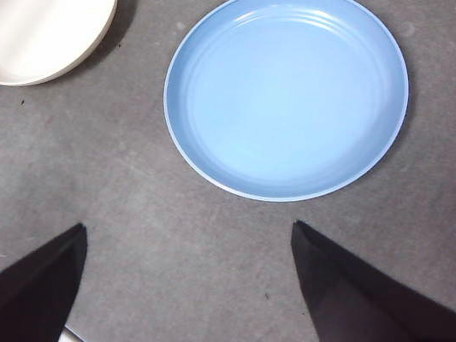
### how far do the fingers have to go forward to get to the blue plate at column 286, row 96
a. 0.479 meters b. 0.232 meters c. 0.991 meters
b. 0.232 meters

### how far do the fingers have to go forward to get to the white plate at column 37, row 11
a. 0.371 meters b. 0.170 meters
a. 0.371 meters

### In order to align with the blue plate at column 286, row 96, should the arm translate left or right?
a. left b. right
b. right

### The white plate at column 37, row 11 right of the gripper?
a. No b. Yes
a. No

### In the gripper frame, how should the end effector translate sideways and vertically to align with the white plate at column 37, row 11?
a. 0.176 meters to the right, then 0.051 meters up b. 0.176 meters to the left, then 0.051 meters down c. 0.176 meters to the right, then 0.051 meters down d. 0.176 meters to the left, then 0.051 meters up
d. 0.176 meters to the left, then 0.051 meters up

